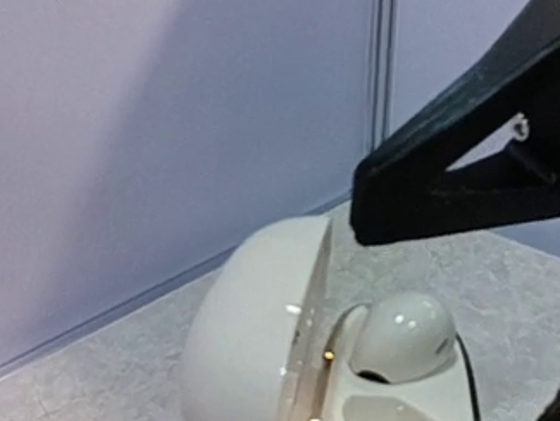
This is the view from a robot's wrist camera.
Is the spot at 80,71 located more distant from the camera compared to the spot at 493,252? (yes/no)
No.
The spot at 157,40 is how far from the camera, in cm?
About 68.2 cm.
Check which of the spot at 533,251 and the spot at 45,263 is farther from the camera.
I'd go with the spot at 533,251.
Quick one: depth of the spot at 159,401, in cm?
About 59.2 cm from the camera.
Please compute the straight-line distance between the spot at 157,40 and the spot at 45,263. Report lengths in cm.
I get 29.3 cm.
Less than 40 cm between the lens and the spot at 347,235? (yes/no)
No.
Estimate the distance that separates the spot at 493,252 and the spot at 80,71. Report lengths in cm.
I'd say 62.4 cm.
